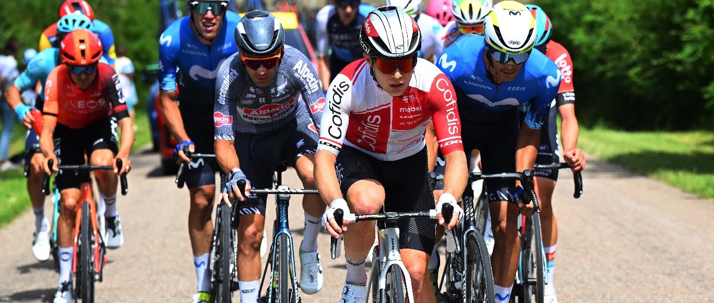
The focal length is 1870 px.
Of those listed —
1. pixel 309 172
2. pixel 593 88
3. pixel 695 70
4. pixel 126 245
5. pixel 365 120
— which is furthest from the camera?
pixel 593 88

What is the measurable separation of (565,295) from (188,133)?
3153 millimetres

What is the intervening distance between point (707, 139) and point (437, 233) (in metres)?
27.4

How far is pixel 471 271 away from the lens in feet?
35.0

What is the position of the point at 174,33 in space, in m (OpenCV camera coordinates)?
(-1.31, -0.85, 13.43)

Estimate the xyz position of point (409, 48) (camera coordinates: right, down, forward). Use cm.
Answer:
(26, -51, 928)

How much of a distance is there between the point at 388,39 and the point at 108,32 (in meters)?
8.54

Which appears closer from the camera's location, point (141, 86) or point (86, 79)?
point (86, 79)

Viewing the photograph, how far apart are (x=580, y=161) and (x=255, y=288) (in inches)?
87.4

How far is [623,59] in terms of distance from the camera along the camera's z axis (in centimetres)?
4522

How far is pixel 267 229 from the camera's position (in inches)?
805

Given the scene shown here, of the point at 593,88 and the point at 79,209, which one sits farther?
the point at 593,88

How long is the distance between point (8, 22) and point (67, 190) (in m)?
35.1

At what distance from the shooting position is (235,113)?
11.6m

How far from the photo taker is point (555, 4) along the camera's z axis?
184 feet

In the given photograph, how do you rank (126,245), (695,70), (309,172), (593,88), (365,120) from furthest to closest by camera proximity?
(593,88) → (695,70) → (126,245) → (309,172) → (365,120)

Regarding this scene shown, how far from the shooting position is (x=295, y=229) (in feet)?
65.3

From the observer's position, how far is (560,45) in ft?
44.9

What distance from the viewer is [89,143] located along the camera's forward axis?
14.8m

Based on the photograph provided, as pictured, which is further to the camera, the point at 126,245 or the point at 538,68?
the point at 126,245

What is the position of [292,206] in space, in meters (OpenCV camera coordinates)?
(-0.81, 0.68, 23.41)

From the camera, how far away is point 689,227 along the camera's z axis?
65.2ft

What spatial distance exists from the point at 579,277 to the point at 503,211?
403 centimetres
